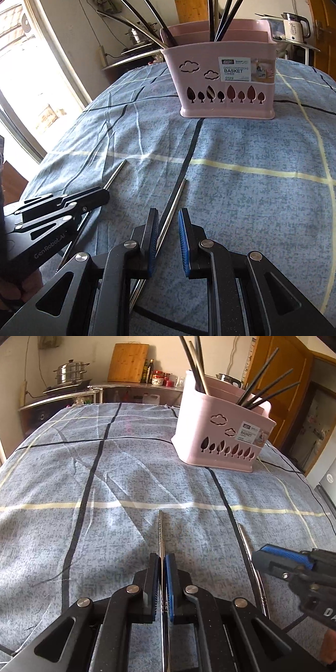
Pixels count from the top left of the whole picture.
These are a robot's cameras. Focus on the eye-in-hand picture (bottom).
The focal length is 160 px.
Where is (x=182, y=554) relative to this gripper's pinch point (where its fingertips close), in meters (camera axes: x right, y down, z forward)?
(0.016, -0.002, 0.003)

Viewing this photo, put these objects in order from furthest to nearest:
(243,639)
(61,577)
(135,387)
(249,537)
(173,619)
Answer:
(135,387), (249,537), (61,577), (173,619), (243,639)

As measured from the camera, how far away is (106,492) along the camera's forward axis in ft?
0.530

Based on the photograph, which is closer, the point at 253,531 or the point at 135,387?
the point at 253,531

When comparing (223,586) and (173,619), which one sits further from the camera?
(223,586)

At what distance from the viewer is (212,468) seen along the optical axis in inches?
9.67

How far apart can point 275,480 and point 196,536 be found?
0.238 metres

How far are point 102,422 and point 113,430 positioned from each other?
0.069 metres

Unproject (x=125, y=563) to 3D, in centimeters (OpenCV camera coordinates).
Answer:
(-3.3, 4.6, 11.5)

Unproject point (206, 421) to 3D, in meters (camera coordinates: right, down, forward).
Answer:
(0.052, -0.111, 0.188)

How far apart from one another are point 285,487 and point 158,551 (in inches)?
11.60

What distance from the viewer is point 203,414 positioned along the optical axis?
181 millimetres

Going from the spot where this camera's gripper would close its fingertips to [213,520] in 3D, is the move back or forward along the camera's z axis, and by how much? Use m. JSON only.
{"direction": "forward", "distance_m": 0.036}

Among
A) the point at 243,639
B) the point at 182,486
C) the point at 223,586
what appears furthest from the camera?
the point at 182,486

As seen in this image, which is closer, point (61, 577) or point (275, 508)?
point (61, 577)

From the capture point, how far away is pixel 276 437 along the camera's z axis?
4.574 ft

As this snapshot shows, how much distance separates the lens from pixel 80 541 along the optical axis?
11.9 centimetres

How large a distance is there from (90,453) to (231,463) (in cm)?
22.6

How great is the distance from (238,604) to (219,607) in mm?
11

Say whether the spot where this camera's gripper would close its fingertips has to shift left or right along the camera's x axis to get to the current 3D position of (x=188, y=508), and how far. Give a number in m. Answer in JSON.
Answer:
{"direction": "right", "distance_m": 0.025}

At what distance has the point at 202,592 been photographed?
0.073m

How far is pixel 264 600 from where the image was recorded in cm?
11.0

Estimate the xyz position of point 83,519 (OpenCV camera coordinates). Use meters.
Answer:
(-0.079, 0.014, 0.134)

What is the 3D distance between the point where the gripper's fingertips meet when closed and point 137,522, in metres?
0.040

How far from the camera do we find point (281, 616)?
97mm

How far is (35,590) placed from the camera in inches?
3.09

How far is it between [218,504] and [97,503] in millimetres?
135
